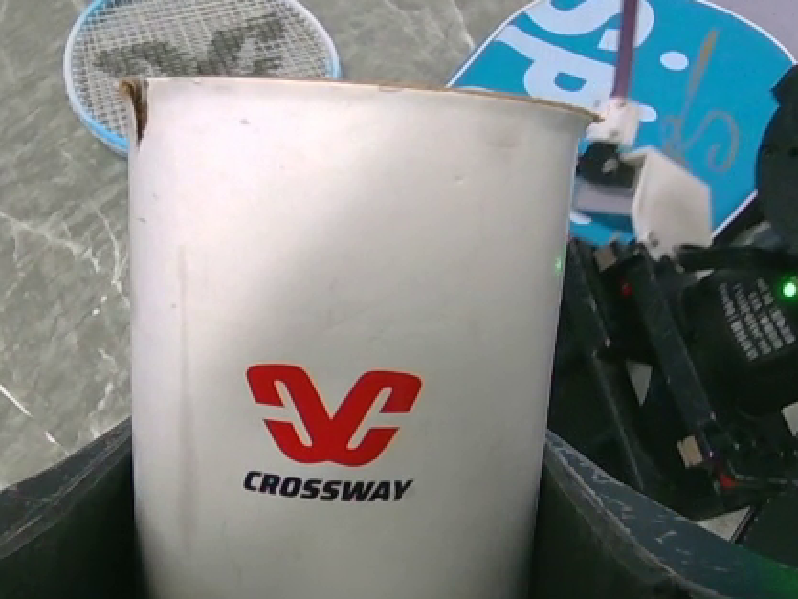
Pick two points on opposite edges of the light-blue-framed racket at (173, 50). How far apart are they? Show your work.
Physical size ≈ 19.7 cm
Endpoints: (67, 88), (301, 5)
Size in pixels = √((301 - 67)² + (88 - 5)²) = 248 px
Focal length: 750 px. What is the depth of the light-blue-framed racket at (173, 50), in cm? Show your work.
Distance = focal length · physical size / size in pixels = 750 · 19.7 / 248 = 59.6 cm
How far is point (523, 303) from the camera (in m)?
0.093
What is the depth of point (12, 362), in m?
0.434
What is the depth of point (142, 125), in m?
0.091
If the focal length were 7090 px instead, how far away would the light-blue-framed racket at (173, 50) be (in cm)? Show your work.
Distance = focal length · physical size / size in pixels = 7090 · 19.7 / 248 = 563.2 cm
